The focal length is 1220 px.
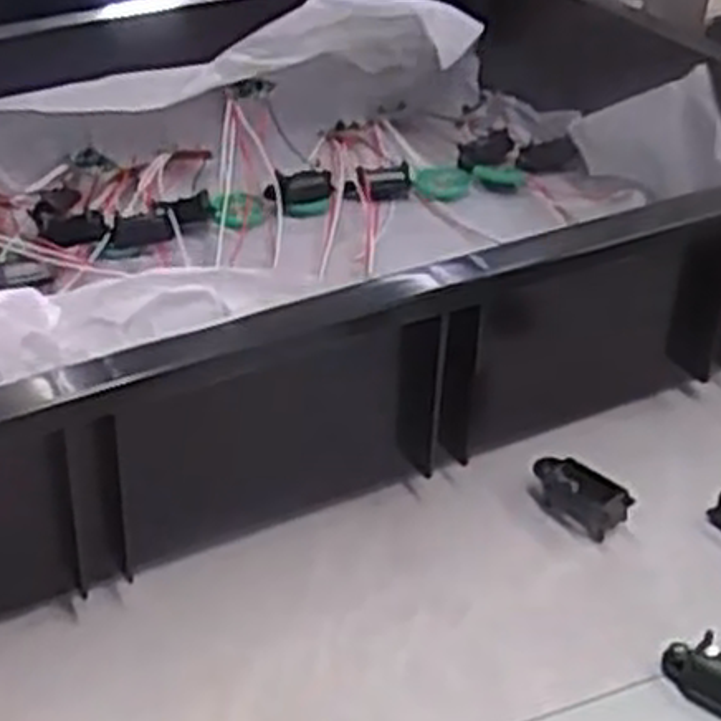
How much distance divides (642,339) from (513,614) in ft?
0.51

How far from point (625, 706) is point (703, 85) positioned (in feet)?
0.96

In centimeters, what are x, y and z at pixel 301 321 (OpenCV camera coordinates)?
(-1.8, -1.2, 37.3)

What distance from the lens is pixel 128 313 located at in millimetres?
407

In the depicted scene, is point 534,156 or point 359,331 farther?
point 534,156

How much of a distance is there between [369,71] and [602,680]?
15.36 inches

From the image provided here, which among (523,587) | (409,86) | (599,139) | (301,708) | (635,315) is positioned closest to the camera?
(301,708)

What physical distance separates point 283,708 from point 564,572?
0.11 m

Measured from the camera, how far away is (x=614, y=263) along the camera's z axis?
1.697ft

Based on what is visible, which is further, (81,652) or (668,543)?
(668,543)

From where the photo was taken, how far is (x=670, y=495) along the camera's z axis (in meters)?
0.45

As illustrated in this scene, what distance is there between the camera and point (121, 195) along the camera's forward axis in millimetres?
614

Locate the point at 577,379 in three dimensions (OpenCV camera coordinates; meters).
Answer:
(0.088, 0.007, 0.512)

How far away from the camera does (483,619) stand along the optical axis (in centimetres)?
40.1

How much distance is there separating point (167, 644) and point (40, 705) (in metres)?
0.04

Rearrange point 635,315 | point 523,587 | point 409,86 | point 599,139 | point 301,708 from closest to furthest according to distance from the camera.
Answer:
point 301,708 < point 523,587 < point 635,315 < point 599,139 < point 409,86

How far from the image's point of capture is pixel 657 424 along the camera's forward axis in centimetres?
48.3

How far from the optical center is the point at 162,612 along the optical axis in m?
0.40

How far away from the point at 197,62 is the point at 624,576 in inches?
12.90

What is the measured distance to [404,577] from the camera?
414 millimetres

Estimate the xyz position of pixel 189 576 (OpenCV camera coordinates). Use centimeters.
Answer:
(-5.7, 7.1, 41.1)

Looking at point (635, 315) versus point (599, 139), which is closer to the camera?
point (635, 315)

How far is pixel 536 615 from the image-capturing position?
40.2 cm
